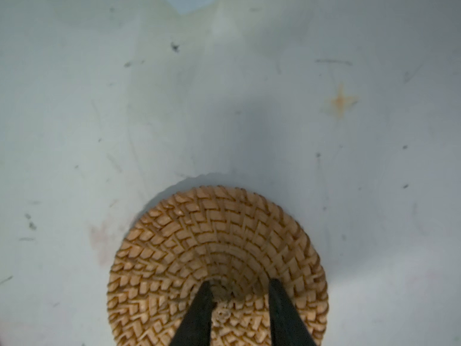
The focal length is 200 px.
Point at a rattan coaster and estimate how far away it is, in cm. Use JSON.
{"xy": [216, 235], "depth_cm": 9.3}
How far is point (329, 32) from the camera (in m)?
0.09
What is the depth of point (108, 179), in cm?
10.2
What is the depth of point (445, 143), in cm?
9.4
